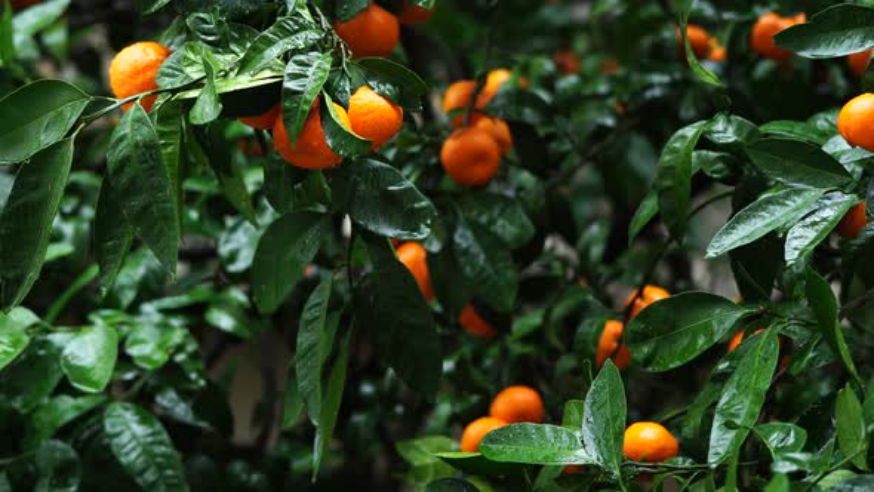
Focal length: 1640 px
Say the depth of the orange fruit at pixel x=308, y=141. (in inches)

47.7 inches.

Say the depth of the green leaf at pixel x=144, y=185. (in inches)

47.2 inches.

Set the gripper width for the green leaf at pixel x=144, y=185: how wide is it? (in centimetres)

4.2 centimetres.

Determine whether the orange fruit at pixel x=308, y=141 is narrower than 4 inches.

Yes.

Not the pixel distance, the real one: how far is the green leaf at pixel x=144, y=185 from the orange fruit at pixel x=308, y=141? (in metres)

0.125 metres.

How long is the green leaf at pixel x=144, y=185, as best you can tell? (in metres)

0.123 metres.

